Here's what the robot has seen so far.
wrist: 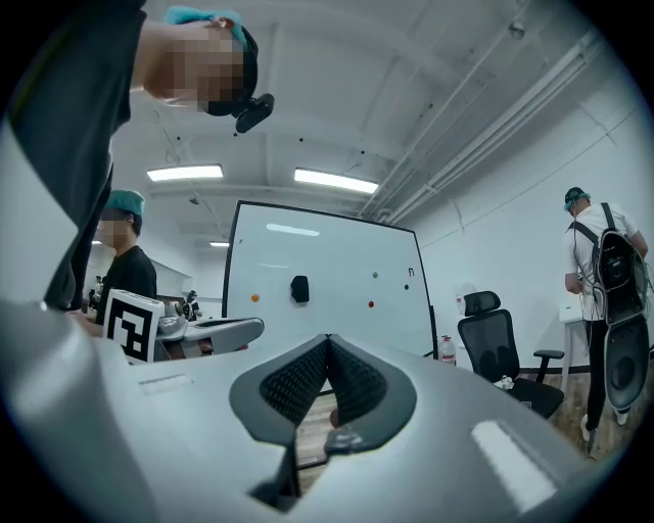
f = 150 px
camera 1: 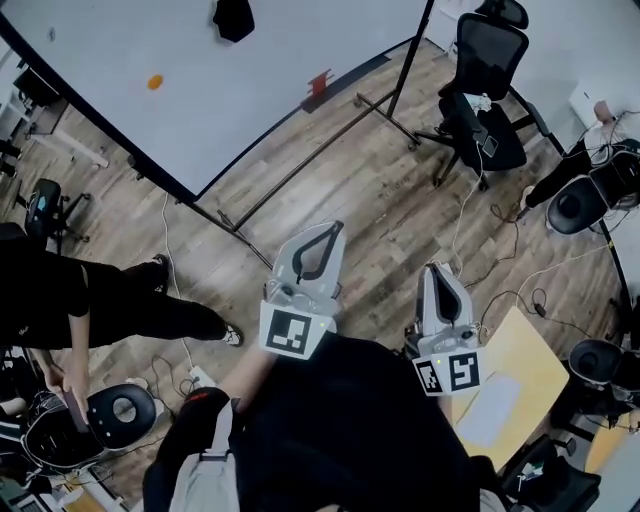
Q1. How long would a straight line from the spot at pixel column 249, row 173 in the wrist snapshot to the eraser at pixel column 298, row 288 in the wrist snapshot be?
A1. 3.11 m.

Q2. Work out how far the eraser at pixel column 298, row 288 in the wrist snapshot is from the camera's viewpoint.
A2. 0.64 m.

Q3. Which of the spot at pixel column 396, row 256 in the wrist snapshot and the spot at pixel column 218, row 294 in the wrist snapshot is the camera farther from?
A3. The spot at pixel column 218, row 294 in the wrist snapshot.

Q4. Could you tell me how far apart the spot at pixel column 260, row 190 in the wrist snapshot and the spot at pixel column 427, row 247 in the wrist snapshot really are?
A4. 3.65 m.

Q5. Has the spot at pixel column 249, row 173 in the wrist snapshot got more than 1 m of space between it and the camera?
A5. Yes.

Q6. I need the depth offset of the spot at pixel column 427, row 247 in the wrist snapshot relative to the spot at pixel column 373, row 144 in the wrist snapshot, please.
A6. 0.49 m.

